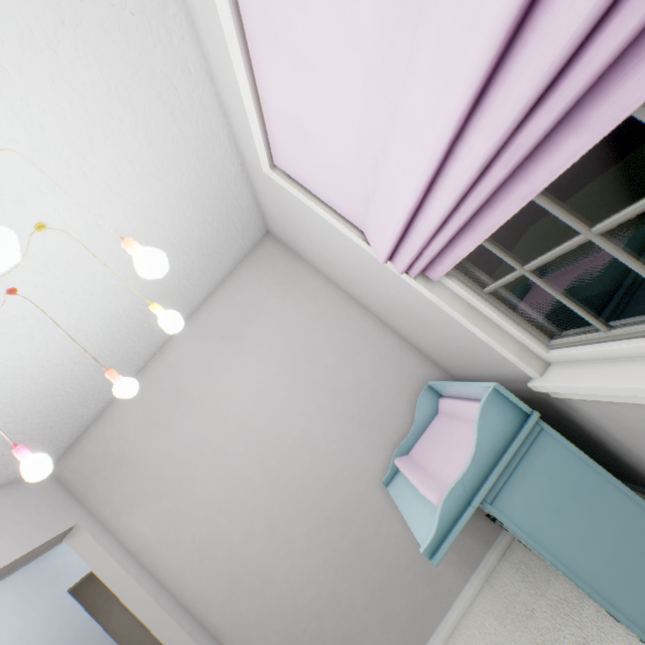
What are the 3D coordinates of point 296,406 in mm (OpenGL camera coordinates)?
(-170, -557, -2135)

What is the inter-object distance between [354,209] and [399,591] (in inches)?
86.7

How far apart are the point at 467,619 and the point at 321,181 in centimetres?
251

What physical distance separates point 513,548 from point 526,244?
21.9m

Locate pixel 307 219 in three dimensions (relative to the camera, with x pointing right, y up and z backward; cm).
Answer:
(-7, 52, -162)

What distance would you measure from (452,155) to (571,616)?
6.61 feet

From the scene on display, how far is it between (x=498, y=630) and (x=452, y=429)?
1089mm

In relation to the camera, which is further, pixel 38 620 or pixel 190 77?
pixel 38 620

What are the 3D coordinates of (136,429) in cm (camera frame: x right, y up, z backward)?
(-122, -70, -211)

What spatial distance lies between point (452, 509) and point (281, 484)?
1186mm

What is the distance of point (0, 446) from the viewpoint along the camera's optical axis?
1533 millimetres

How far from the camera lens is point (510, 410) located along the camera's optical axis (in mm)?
1247

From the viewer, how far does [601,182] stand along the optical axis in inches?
614

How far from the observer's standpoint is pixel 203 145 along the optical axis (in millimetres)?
1319

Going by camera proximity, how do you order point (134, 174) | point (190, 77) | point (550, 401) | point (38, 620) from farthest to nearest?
point (38, 620) > point (550, 401) > point (134, 174) > point (190, 77)

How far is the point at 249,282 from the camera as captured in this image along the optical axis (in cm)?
229

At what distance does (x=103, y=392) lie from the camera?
196cm

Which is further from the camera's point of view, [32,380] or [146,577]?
[146,577]

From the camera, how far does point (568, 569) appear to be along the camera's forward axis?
1.16 metres

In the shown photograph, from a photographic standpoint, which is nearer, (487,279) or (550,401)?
(487,279)

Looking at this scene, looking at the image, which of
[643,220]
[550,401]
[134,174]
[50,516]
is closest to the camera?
[134,174]

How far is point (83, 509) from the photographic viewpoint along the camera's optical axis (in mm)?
1995

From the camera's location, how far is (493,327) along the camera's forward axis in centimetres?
132
